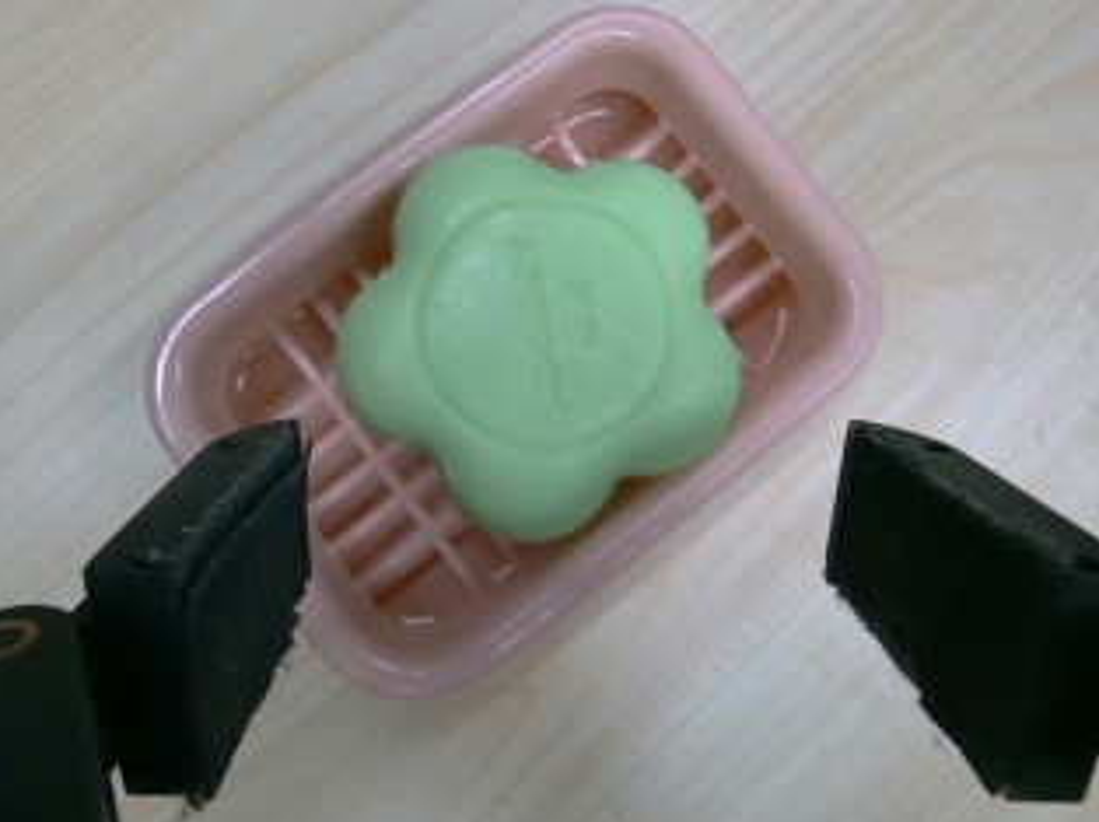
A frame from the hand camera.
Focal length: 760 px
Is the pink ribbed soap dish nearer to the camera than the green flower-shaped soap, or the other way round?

the green flower-shaped soap

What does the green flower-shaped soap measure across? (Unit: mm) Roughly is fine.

64 mm

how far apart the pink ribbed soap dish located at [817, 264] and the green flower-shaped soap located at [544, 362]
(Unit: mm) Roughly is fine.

62 mm

